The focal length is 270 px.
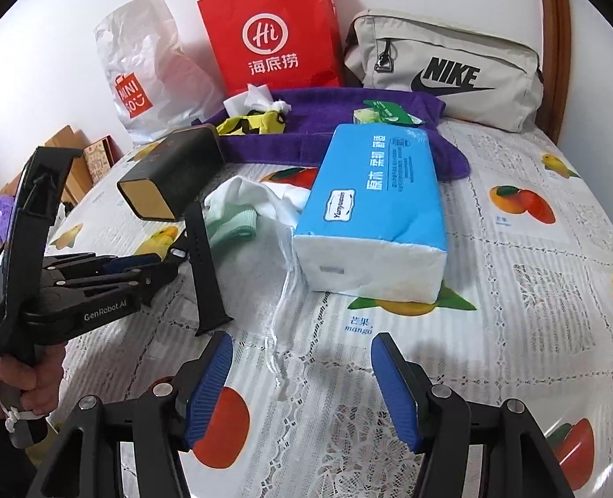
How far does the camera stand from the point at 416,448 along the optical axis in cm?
5.8

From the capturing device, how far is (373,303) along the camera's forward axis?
6.84 inches

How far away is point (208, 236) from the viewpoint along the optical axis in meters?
0.22

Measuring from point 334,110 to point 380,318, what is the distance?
1.201ft

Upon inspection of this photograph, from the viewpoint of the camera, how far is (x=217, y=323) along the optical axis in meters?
0.18

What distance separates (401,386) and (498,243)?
17.8cm

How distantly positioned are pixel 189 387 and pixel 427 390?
0.08 m

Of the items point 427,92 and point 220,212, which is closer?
point 220,212

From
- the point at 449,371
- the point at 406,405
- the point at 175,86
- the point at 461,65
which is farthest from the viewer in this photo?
the point at 175,86

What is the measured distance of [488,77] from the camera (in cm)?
29.3

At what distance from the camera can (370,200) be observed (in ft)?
0.51

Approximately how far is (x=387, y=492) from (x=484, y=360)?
0.318 feet

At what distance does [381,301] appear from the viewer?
0.17m

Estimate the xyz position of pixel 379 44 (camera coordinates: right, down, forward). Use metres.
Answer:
(0.122, -0.347, 0.351)

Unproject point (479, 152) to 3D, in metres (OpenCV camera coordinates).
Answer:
(0.224, -0.129, 0.286)

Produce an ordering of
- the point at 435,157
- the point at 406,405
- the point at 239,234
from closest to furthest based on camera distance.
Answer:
the point at 406,405 < the point at 239,234 < the point at 435,157

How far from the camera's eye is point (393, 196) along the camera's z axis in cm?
15.4

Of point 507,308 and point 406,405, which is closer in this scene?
point 406,405

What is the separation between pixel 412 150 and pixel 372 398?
0.17 meters

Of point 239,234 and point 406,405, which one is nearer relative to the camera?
point 406,405

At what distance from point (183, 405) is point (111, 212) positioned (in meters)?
0.39

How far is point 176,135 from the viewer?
303 millimetres

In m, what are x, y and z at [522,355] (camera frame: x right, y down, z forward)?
(0.142, 0.066, 0.125)
